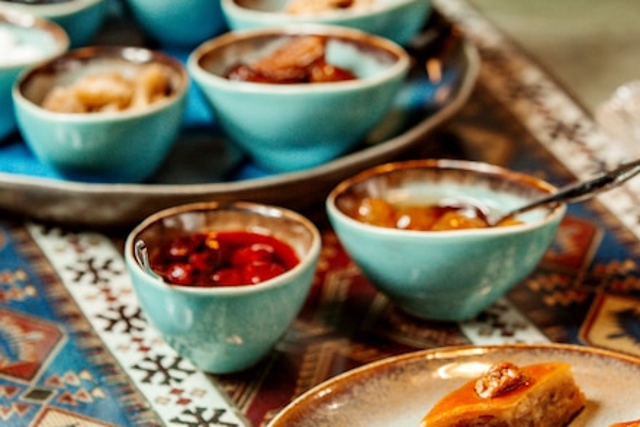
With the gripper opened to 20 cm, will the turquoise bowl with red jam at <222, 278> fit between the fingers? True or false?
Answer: true
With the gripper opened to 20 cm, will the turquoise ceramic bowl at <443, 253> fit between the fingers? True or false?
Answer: true
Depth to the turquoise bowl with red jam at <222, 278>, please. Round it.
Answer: The turquoise bowl with red jam at <222, 278> sits about 96 cm away.
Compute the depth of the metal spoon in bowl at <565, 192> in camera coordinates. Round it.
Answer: Maybe 99 cm.
